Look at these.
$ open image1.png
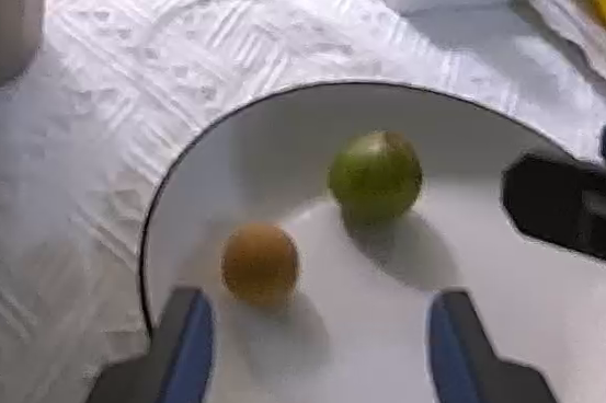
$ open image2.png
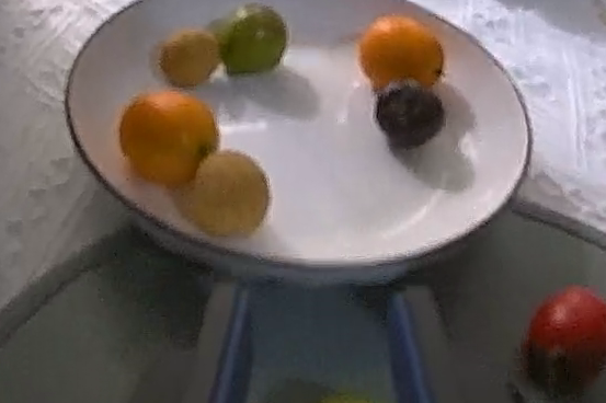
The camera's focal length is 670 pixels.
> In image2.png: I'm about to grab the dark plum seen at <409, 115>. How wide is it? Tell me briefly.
It measures about 2.7 centimetres.
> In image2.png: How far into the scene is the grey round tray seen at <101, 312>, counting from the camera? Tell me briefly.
That's 20.2 centimetres.
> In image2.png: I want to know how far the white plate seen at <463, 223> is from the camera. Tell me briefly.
About 22.0 centimetres.
